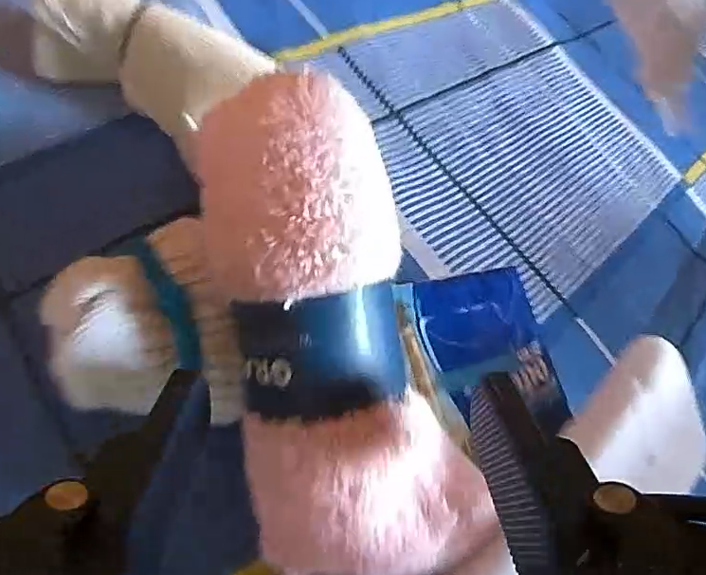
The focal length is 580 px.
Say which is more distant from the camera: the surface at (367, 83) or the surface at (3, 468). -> the surface at (367, 83)
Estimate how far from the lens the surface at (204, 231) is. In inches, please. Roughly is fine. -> 5 inches
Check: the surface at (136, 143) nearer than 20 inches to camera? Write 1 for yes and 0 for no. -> 1
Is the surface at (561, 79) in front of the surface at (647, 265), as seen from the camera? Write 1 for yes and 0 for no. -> 0
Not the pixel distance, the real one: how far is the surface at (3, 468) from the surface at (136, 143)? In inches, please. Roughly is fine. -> 5 inches
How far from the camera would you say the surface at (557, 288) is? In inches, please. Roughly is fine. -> 9 inches
